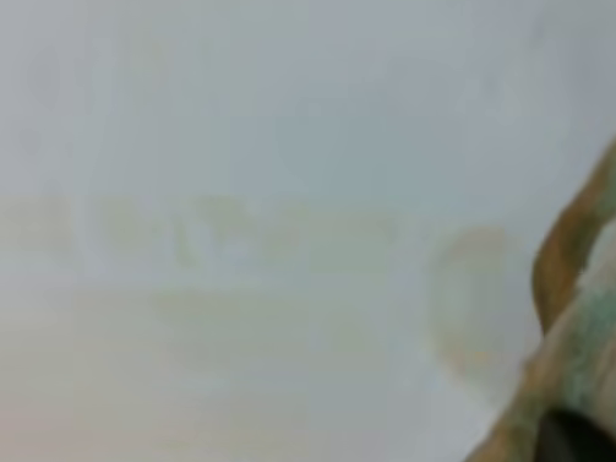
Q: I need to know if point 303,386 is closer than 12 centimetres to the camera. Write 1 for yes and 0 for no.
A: 0
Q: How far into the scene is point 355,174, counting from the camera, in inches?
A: Somewhere near 8 inches.
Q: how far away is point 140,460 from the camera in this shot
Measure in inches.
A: Roughly 8 inches from the viewpoint.
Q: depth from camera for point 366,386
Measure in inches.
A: The camera is 8 inches from point 366,386.
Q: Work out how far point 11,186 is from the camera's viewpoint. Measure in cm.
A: Maybe 20 centimetres.
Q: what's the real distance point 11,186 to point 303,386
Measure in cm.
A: Around 10 centimetres, point to point.
